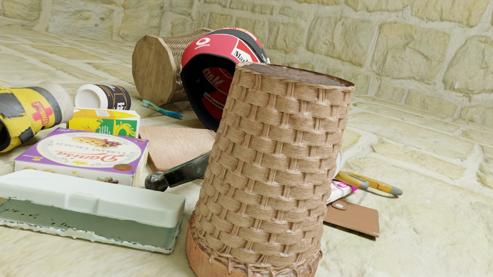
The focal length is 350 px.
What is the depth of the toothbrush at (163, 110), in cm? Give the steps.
Opposite edges: (142, 101), (182, 117)
Actual size parallel to the image plane ≈ 11.1 cm
Size in pixels = sqrt((182 - 142)^2 + (117 - 101)^2) = 43 px
Depth = focal length * actual size / size in pixels = 350 * 11.1 / 43 = 90.3 cm
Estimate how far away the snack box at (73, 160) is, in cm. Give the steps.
Opposite edges: (15, 158), (141, 173)
Actual size parallel to the image plane ≈ 18.3 cm
Size in pixels = sqrt((141 - 15)^2 + (173 - 158)^2) = 127 px
Depth = focal length * actual size / size in pixels = 350 * 18.3 / 127 = 50.4 cm
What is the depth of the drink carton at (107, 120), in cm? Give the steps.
Opposite edges: (66, 123), (139, 133)
Actual size parallel to the image plane ≈ 13.0 cm
Size in pixels = sqrt((139 - 66)^2 + (133 - 123)^2) = 74 px
Depth = focal length * actual size / size in pixels = 350 * 13.0 / 74 = 61.5 cm
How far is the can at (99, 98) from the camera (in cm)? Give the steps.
Opposite edges: (75, 95), (131, 98)
Actual size parallel to the image plane ≈ 11.8 cm
Size in pixels = sqrt((131 - 75)^2 + (98 - 95)^2) = 56 px
Depth = focal length * actual size / size in pixels = 350 * 11.8 / 56 = 73.8 cm
